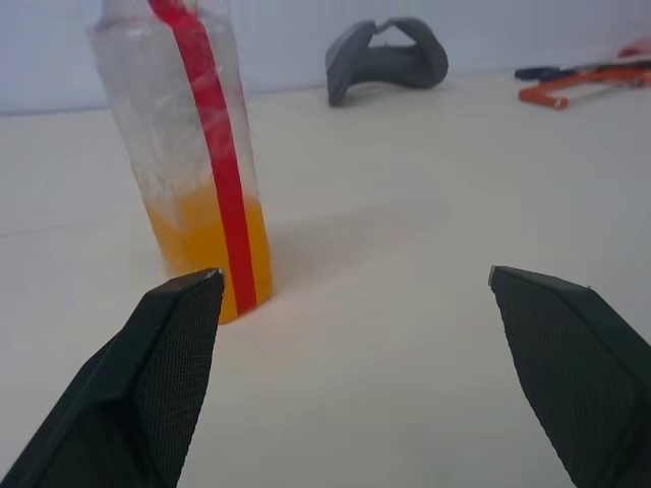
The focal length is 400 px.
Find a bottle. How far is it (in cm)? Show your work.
Position in the image: (188, 154)
Endpoints: (133, 170), (249, 138)
Apparent size = √((249 - 133)² + (170 - 138)²) = 120 px
True size ≈ 5.5 cm
Distance from the camera = focal length · true size / apparent size = 400 · 5.5 / 120 = 18.3 cm
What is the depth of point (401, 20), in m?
0.510
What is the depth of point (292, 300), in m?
0.230
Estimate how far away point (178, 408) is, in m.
0.071
